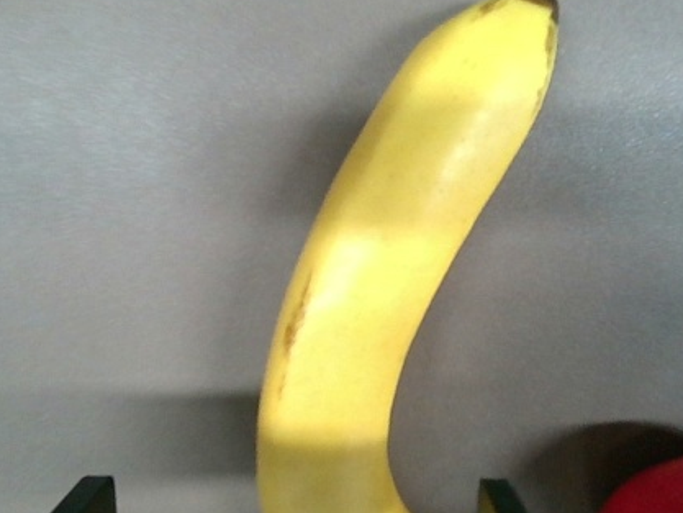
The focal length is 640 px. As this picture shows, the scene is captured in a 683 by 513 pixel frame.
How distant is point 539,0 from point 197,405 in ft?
0.487

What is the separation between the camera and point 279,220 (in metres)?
0.188

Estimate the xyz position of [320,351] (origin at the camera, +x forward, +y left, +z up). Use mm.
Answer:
(154, 5, -23)

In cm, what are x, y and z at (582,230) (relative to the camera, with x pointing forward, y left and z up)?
(19.2, -7.3, 0.8)

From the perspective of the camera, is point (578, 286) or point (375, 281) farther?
point (578, 286)

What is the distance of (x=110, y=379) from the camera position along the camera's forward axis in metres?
0.193

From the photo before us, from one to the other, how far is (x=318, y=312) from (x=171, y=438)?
7.9 centimetres

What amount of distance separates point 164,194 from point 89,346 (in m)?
0.052

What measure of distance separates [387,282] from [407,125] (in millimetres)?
37

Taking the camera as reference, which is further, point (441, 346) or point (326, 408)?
point (441, 346)

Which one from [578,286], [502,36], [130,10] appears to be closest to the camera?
[502,36]

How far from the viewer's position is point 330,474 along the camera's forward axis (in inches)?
6.41

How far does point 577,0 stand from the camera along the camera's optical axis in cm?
18.1

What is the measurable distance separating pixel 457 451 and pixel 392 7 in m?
0.137

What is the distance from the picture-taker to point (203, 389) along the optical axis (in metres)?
0.196

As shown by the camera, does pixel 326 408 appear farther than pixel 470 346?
No

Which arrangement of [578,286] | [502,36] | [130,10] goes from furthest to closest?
1. [578,286]
2. [130,10]
3. [502,36]

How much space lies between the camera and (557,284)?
0.195 metres

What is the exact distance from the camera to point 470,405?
0.659 ft

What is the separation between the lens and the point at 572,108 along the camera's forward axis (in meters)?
0.186

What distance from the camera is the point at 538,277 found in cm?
19.4

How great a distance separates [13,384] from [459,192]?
0.477 ft

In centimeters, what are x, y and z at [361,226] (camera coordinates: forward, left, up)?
(15.0, -0.5, 0.7)
